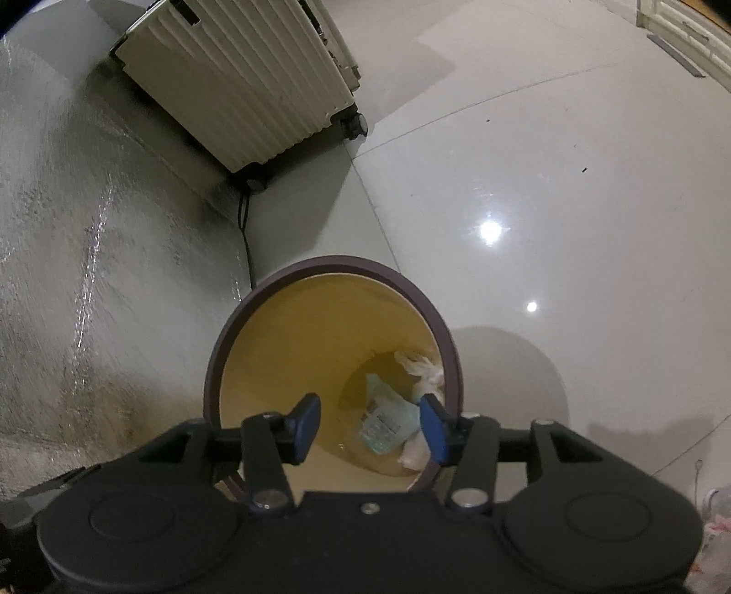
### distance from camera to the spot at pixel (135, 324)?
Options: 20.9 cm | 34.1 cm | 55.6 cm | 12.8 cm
34.1 cm

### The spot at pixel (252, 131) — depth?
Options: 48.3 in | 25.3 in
25.3 in

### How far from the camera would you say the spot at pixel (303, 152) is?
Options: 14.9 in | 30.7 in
30.7 in

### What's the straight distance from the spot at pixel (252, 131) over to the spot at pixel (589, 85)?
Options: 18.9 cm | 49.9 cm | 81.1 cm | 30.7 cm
81.1 cm

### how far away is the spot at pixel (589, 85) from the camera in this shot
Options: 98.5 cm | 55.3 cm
55.3 cm

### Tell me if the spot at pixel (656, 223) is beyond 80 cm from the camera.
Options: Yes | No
No

